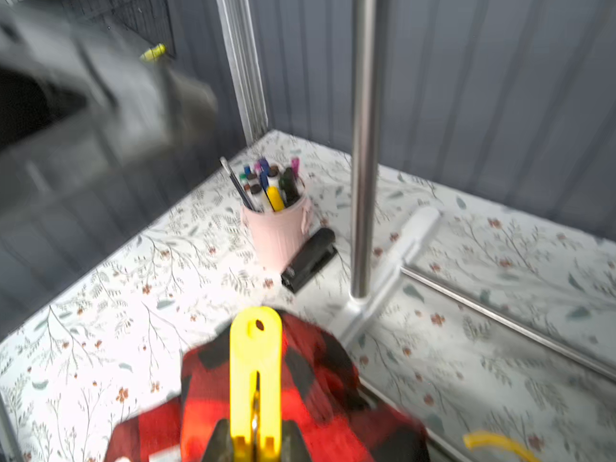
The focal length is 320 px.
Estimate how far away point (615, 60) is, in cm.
33.9
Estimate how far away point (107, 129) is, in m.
0.066
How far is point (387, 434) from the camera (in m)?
0.205
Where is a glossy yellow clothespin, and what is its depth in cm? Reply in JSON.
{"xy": [243, 364], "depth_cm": 8.6}
